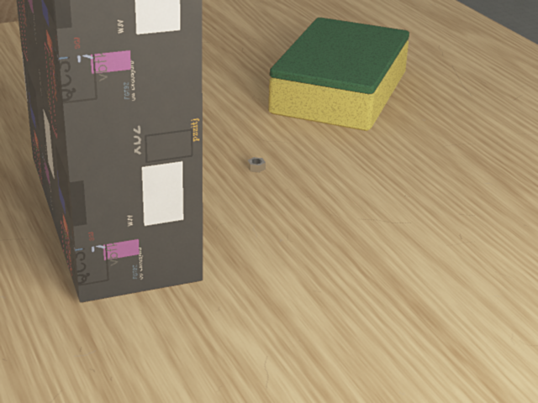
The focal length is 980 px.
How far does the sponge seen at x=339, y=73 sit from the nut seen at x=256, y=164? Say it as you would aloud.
Ten centimetres.
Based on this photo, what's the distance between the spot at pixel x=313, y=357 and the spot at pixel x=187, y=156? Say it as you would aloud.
Eleven centimetres.
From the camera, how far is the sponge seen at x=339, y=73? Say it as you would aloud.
Sixty-three centimetres.
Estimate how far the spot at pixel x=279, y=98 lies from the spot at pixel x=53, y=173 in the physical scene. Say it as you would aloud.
Twenty centimetres.
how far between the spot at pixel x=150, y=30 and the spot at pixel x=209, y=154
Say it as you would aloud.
Twenty centimetres.
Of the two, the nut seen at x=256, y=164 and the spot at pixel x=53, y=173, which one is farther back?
The nut seen at x=256, y=164.
